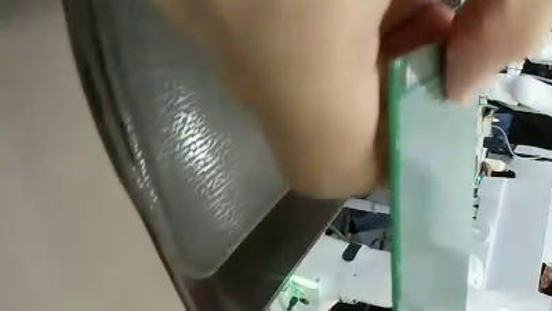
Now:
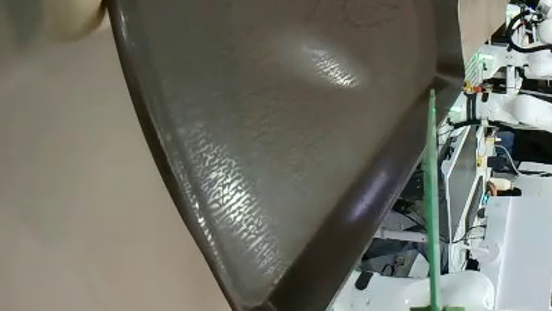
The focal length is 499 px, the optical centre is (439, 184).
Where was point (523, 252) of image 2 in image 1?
[514, 235]
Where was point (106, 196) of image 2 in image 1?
[90, 147]
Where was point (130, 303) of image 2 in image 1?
[108, 260]
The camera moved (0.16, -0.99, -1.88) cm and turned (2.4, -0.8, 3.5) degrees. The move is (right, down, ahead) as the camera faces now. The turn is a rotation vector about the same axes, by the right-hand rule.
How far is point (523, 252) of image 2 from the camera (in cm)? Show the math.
Same point in image 1: (514, 235)
Lens distortion: small
Without the rotation = (514, 235) rotated by (-2.4, 0.8, -3.5) degrees = (525, 251)
Disparity in x = 525 - 523 = 2 px, too small to triangulate
Depth by eye: about 213.3 cm
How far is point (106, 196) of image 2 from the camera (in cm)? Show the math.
Same point in image 1: (90, 147)
Lens distortion: too large to triangulate
Depth by eye: about 37.7 cm
